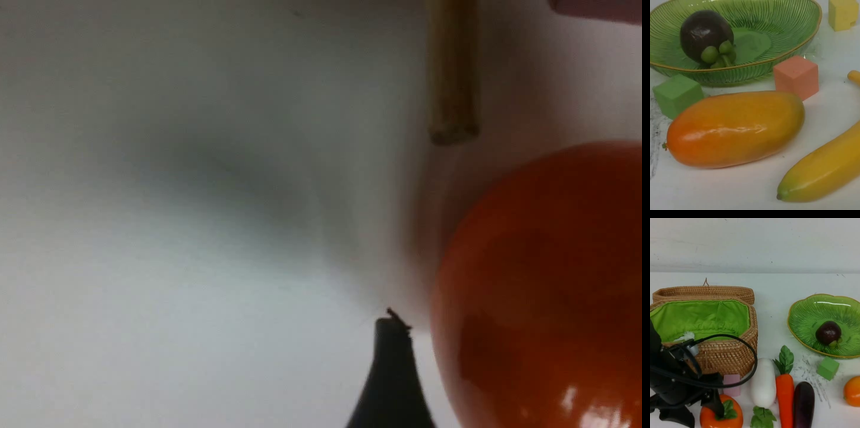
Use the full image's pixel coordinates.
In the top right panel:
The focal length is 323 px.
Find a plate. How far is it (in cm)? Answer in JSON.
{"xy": [785, 21], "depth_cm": 47.7}
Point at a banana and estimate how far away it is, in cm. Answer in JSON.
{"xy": [854, 142], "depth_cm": 26.3}
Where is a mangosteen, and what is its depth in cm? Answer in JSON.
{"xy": [705, 32], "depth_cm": 36.9}
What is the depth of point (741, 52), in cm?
44.3
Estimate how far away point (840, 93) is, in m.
0.364
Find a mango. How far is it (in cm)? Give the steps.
Pixel: (736, 128)
Opposite edges: (666, 140), (804, 117)
Size in the image = sqrt((804 - 666)^2 + (140 - 117)^2) = 140 px
True size: about 11.6 cm
Depth = focal length * true size / size in the image = 323 * 11.6 / 140 = 26.8 cm
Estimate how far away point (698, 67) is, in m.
0.411
